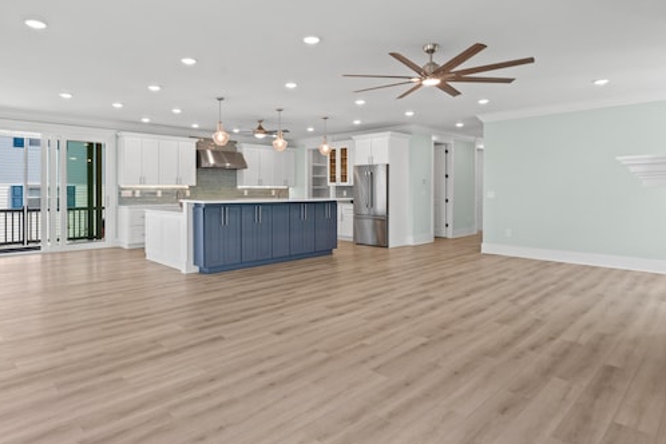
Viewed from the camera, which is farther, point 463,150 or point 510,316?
point 463,150

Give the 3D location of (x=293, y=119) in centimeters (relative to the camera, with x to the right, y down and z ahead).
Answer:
(-81, -206, 846)

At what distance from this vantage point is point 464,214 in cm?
1138

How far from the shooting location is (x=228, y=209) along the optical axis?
6.22 meters

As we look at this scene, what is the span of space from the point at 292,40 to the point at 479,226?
962 centimetres

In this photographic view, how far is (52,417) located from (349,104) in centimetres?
603

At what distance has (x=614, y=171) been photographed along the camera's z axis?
22.8 ft

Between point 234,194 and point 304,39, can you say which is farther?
point 234,194

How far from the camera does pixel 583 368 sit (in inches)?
118

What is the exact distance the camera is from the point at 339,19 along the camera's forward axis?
11.7ft

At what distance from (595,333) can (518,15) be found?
8.94 ft

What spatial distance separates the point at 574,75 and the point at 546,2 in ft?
8.32

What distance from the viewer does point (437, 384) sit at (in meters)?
2.66

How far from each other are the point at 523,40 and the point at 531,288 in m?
2.88

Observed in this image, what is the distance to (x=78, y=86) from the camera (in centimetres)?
560

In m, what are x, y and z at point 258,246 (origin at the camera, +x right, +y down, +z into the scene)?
(-1.19, 0.39, 6.67)

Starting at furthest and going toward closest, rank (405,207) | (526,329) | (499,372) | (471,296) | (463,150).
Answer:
(463,150), (405,207), (471,296), (526,329), (499,372)

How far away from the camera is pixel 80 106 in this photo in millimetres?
6969

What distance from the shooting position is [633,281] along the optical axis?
5.96 m

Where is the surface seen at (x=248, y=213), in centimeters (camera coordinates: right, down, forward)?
(-133, -14, 650)

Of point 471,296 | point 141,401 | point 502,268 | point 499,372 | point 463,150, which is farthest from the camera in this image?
point 463,150

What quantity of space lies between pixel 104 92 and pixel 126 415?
5.37 meters

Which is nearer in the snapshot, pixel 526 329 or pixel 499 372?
pixel 499 372
